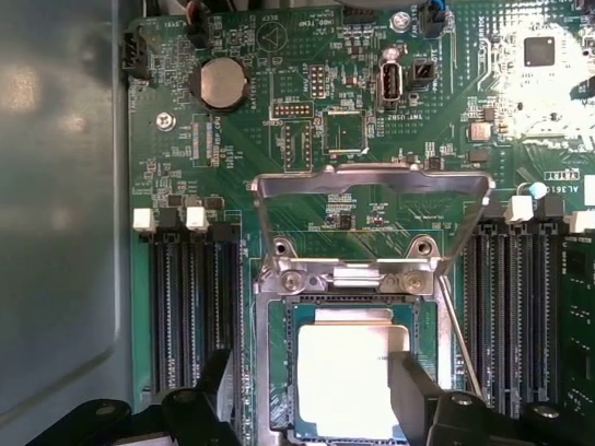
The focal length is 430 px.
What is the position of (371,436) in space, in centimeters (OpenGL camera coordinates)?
(2.8, -8.3, -16.6)

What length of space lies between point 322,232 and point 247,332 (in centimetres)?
5.1

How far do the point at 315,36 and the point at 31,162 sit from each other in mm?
115

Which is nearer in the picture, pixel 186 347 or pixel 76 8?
pixel 76 8

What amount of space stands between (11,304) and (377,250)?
0.411ft

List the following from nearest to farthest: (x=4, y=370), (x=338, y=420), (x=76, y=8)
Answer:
1. (x=4, y=370)
2. (x=76, y=8)
3. (x=338, y=420)

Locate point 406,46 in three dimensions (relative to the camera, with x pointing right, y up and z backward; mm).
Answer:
(43, 70, -171)

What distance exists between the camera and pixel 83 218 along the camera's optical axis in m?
0.149

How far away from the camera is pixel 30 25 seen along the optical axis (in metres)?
0.120

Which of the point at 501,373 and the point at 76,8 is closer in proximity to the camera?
the point at 76,8

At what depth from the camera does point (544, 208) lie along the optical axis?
5.94 inches

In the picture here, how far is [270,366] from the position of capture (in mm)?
174

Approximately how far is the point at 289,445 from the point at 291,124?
0.424 feet

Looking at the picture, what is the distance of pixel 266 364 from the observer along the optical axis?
17.3 cm

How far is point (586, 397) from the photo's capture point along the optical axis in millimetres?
149

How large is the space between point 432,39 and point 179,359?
16.3 centimetres

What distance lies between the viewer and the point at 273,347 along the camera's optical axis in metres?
0.174

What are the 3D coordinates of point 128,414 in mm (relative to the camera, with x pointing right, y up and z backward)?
(-37, -42, -91)

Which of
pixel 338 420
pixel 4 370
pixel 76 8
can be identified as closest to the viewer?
pixel 4 370

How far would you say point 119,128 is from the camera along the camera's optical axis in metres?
0.175

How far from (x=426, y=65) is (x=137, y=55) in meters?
0.113

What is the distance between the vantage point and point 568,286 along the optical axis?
158 mm
